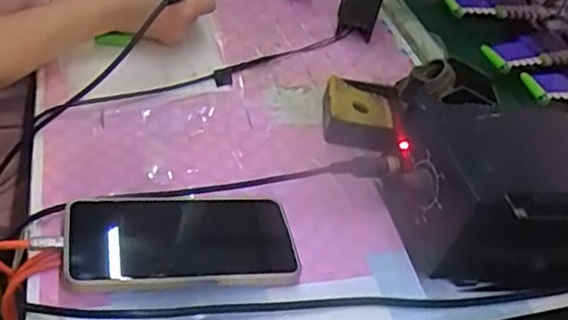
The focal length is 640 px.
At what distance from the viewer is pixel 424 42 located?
0.740 metres

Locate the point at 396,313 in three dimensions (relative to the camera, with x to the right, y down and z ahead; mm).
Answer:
(77, 106, 460)

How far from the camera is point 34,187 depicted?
49.4 cm

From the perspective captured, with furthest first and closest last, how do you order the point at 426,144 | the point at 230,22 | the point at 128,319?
the point at 230,22 → the point at 426,144 → the point at 128,319

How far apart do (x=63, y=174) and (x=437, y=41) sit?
0.455 metres

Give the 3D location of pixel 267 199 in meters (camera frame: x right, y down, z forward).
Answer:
(-0.013, 0.031, 0.504)

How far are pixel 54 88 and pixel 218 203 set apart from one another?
19.3 cm

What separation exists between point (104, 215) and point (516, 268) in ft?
0.997

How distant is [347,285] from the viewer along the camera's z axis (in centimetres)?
46.9

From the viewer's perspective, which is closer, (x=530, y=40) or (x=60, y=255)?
(x=60, y=255)

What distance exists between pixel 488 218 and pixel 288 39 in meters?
0.337

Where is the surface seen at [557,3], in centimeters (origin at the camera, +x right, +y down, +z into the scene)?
(33.1, -19.1, 80.0)

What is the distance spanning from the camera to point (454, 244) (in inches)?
17.64

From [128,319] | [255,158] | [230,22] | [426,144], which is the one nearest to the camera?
[128,319]

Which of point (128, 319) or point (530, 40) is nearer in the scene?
point (128, 319)

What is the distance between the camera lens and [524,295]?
49.1 centimetres

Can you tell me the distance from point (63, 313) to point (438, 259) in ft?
0.842

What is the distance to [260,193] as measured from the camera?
0.503m

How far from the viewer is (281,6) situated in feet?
2.451

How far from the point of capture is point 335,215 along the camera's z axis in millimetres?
513

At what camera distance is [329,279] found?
18.68 inches

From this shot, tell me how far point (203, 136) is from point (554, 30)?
453mm

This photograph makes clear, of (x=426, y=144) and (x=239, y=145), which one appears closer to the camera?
(x=426, y=144)
